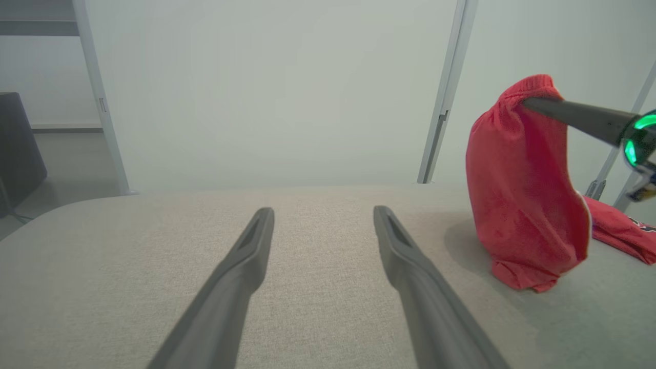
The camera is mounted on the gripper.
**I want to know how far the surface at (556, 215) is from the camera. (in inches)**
Relative to the camera, the surface at (556, 215) sits at a depth of 9.8in.

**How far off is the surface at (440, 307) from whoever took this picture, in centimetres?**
The distance from the camera to the surface at (440, 307) is 6.1cm.

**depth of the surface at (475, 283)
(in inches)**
In camera coordinates, the surface at (475, 283) has a depth of 11.5in.

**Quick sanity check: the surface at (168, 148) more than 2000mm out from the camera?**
nope

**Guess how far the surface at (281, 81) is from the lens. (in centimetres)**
The range from the camera to the surface at (281, 81) is 68.0cm.

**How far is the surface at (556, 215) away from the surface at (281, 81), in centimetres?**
The vector from the surface at (556, 215) to the surface at (281, 81) has a length of 65.2cm.

